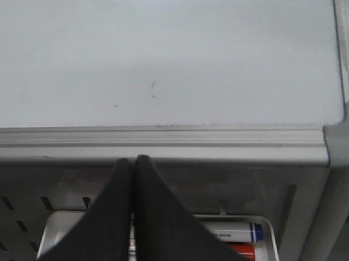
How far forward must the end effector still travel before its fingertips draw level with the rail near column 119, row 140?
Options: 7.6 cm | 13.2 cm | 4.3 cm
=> 7.6 cm
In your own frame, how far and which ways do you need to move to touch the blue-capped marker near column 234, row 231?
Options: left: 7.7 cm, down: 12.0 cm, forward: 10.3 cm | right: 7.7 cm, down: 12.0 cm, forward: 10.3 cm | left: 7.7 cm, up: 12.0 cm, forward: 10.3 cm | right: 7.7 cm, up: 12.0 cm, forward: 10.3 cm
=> right: 7.7 cm, down: 12.0 cm, forward: 10.3 cm
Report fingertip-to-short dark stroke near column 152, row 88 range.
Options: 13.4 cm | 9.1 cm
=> 9.1 cm
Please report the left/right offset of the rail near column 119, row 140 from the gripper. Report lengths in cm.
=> Left: 0.9 cm.
